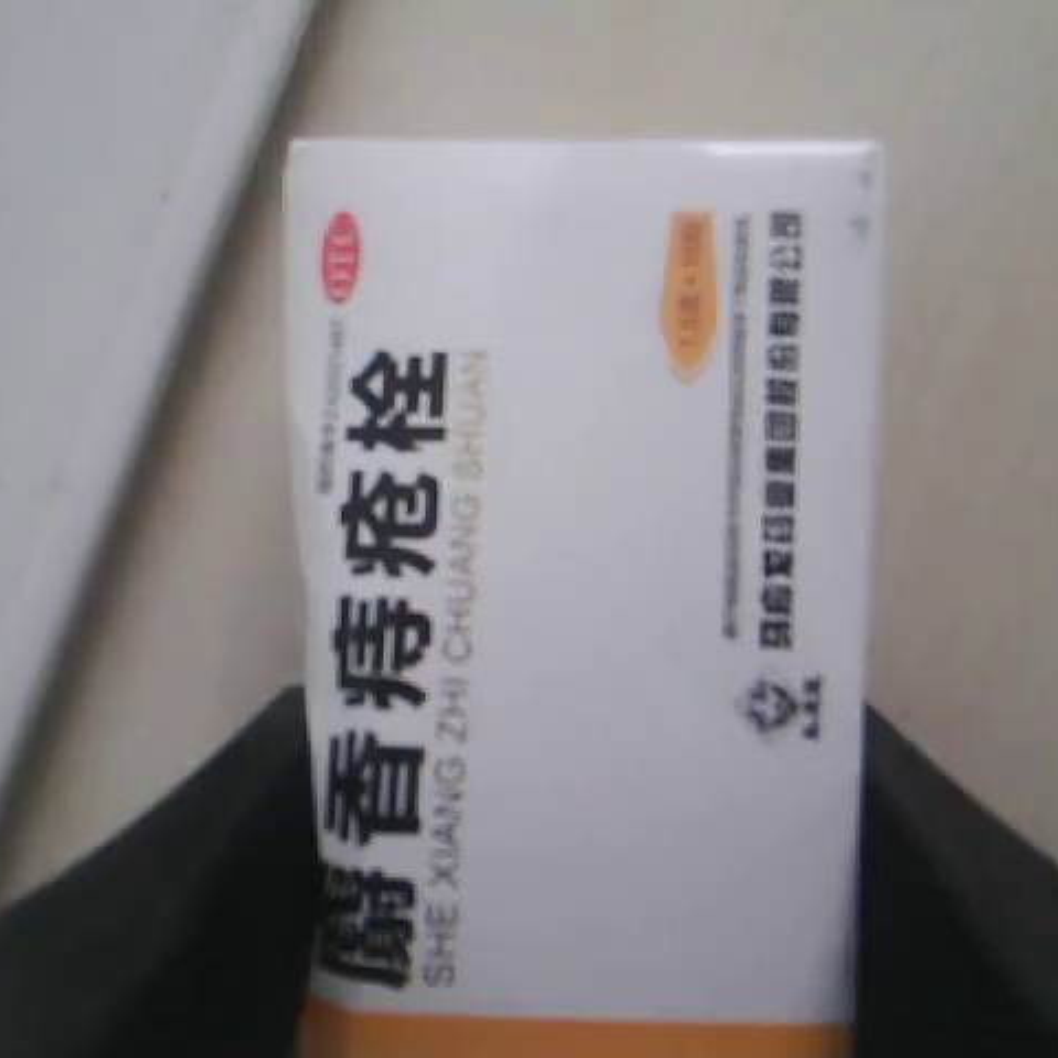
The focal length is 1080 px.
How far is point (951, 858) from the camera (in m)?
0.076
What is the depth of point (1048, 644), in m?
0.122
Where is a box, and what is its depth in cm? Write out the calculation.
Pixel: (576, 508)
Opposite edges: (307, 598), (869, 598)
Apparent size = 869 - 307 = 562 px
Real size ≈ 4.5 cm
Depth = focal length · real size / apparent size = 1080 · 4.5 / 562 = 8.6 cm
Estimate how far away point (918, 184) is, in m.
0.126
